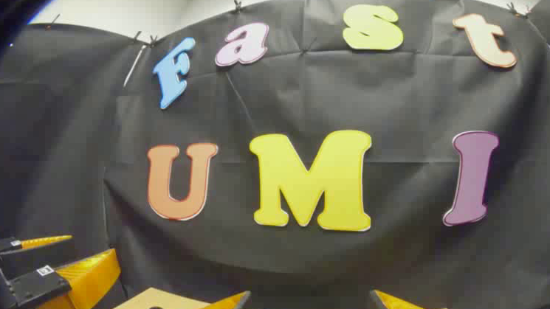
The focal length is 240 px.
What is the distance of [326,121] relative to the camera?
65.0 centimetres

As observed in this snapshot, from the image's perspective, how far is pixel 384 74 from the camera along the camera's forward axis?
2.032ft

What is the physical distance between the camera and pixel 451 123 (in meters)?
0.527

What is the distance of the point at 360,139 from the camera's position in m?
0.609

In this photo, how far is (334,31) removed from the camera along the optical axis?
68.7 cm

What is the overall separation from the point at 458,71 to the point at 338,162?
52.5cm

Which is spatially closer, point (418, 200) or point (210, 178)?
point (418, 200)

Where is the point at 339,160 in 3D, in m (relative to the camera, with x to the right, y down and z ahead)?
(0.174, 0.016, 0.620)

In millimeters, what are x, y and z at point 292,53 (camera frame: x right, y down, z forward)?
(45, -387, 725)

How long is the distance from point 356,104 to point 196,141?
20.90 inches

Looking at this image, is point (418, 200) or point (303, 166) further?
point (303, 166)

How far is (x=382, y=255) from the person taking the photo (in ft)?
1.824

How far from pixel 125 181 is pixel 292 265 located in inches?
29.34

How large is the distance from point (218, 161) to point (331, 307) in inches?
25.56

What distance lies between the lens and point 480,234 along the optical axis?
448 mm

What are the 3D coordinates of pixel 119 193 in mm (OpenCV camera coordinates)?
(-662, 148, 820)

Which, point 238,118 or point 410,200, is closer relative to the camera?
point 410,200

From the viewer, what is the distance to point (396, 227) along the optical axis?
54.3 centimetres

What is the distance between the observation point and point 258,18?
0.812 m

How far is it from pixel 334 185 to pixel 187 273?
64.7 cm

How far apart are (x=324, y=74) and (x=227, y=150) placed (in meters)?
0.402
